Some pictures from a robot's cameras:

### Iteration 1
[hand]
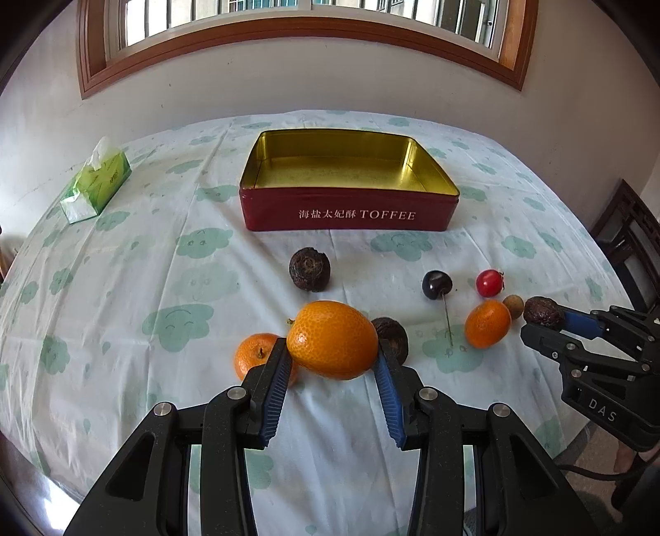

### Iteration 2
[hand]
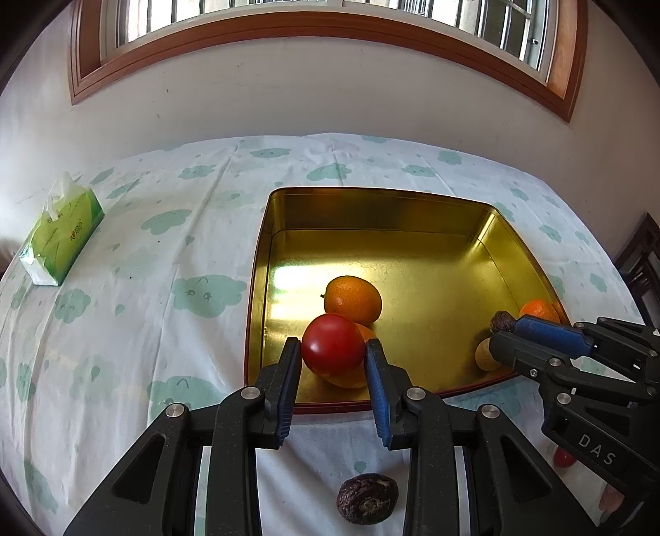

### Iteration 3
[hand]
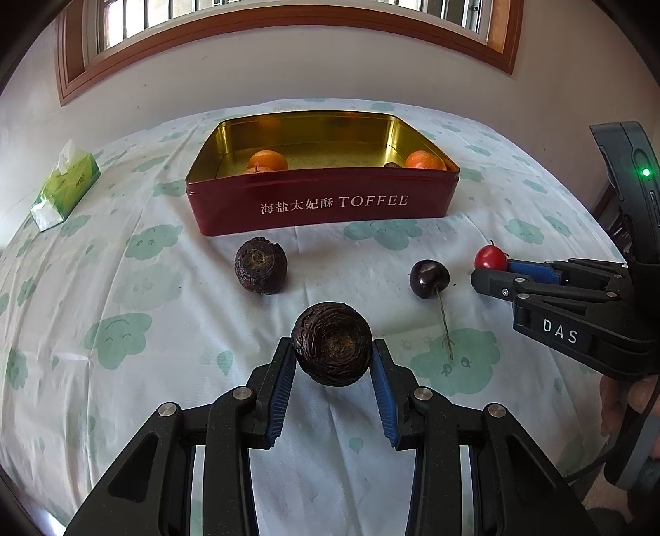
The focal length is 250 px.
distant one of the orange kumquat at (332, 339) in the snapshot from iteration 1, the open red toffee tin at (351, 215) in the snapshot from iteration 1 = the open red toffee tin
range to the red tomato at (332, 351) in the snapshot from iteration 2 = 107 mm
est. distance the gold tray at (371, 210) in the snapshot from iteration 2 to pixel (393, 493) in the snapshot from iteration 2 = 226 mm
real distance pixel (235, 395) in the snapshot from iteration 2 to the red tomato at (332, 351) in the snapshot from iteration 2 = 47 mm
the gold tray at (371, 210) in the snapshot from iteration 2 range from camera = 235 mm
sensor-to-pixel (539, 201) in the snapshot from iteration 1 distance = 391 mm
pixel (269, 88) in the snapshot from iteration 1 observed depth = 554 mm
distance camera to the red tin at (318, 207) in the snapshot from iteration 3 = 195 mm
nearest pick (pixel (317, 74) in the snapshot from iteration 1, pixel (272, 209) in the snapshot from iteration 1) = pixel (272, 209) in the snapshot from iteration 1
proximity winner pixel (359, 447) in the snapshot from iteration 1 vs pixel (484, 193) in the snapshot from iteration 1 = pixel (359, 447) in the snapshot from iteration 1
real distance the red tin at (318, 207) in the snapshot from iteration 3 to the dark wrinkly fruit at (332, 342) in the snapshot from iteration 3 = 122 mm
